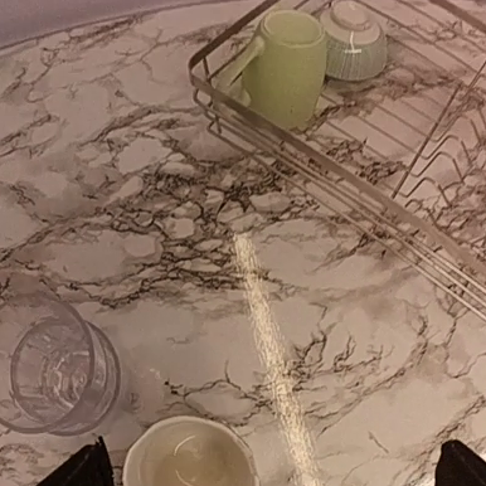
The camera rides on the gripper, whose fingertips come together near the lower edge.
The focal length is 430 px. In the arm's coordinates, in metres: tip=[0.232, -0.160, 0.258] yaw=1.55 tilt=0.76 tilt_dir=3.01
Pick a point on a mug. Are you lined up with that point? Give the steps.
Mug: at (281, 64)
Where the gripper would land, going straight down: (243, 411)
Offset right in the picture: about 0.029 m
Offset up in the picture: about 0.285 m
Picture right, in the arm's axes = (cos(yaw), sin(yaw)) = (cos(1.55), sin(1.55)) = (0.021, 1.000)
Picture up, in the arm's axes = (-sin(yaw), cos(yaw)) = (-1.000, 0.021)
Move = offset right * picture right + offset up * picture up = 0.029 * (0.021, 1.000) + 0.285 * (-1.000, 0.021) = (-0.284, 0.035) m
Target = tip + move = (0.232, -0.160) + (-0.284, 0.035) = (-0.052, -0.125) m
Length of the move = sqrt((-0.284)^2 + 0.035^2) = 0.286 m
Lined up (within 0.02 m)? 0.286 >= 0.02, so no
